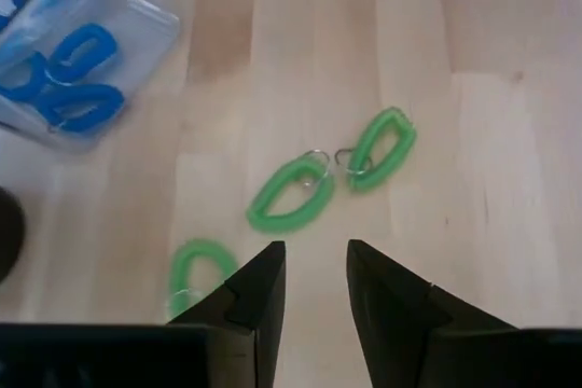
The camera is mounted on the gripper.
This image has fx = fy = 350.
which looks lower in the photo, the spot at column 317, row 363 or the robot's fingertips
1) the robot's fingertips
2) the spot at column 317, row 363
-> 2
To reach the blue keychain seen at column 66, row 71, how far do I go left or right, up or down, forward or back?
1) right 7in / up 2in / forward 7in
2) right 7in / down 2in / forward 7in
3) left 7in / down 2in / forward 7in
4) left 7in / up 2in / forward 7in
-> 4
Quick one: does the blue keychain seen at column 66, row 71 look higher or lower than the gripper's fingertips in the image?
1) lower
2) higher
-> 2
